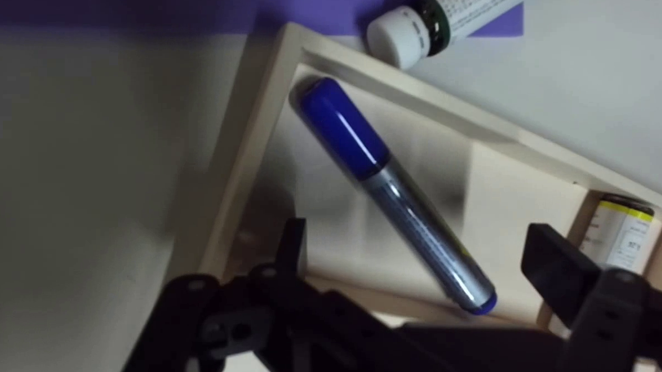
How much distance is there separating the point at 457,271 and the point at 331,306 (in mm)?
98

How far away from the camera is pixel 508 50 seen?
186 mm

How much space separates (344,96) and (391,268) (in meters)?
0.081

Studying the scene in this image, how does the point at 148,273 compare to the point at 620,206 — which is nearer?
the point at 148,273

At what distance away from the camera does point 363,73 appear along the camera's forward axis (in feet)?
0.493

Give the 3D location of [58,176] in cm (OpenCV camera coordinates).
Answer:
(-9.2, -0.3, 14.0)

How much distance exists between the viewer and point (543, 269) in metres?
0.144

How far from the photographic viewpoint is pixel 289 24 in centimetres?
14.3

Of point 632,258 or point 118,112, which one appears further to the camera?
point 632,258

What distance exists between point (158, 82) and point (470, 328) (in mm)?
127

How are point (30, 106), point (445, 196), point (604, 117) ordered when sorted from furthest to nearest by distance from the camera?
point (604, 117) > point (445, 196) > point (30, 106)

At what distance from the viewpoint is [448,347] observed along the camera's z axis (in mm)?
88

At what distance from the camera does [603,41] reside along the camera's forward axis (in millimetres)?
202

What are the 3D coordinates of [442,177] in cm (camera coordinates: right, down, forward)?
(5.1, -0.4, 18.4)

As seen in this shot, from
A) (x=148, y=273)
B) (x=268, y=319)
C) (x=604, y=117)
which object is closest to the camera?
(x=268, y=319)

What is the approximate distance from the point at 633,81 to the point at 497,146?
97mm

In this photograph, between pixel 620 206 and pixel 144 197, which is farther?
pixel 620 206

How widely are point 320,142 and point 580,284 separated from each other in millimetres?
103

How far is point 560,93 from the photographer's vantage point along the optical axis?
0.653 ft

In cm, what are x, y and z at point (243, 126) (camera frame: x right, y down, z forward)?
(-3.3, -2.3, 15.7)

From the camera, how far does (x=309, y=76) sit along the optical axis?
15.9 centimetres

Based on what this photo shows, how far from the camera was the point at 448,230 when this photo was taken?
17.3cm

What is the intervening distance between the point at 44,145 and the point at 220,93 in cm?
6.0
